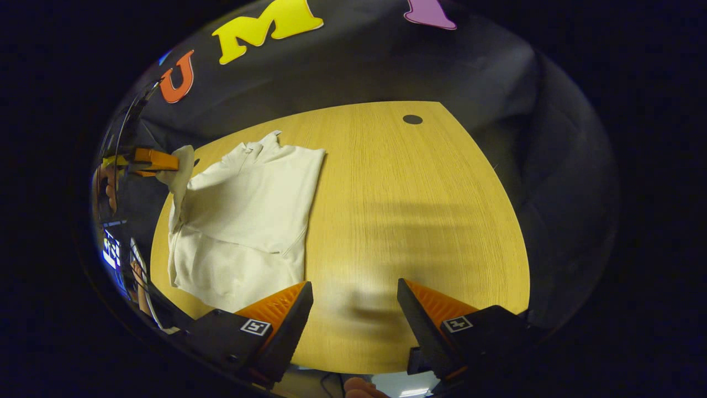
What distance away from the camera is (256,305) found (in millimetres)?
90

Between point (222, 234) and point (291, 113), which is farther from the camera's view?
point (291, 113)

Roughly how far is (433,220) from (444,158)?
173 millimetres

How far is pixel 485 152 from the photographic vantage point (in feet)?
1.871

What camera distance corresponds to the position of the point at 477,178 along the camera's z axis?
0.989 ft

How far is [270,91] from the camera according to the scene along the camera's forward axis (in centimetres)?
43.6

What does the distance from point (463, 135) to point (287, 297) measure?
528mm

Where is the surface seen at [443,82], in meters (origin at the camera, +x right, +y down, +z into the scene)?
(0.286, -0.442, 0.390)

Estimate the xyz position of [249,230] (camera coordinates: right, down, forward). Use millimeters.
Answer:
(-198, 57, 290)

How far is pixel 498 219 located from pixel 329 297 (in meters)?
0.326

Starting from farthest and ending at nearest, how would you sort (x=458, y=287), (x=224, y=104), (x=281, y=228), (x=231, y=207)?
(x=224, y=104)
(x=231, y=207)
(x=281, y=228)
(x=458, y=287)

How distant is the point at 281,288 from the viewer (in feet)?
0.754

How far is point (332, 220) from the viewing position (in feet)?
0.976

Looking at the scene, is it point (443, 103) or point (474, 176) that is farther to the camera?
point (443, 103)

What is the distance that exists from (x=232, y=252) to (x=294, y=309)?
0.840 feet

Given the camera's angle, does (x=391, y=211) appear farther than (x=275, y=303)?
Yes

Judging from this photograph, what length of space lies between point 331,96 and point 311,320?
0.668 metres

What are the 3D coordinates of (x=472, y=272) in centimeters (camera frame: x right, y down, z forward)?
(18.2, 12.0, 21.0)

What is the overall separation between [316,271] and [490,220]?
31.4 centimetres

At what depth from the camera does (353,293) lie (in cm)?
22.6

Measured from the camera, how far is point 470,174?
30.9cm

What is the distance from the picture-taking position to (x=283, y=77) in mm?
390

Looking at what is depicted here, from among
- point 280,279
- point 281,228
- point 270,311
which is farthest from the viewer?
point 281,228
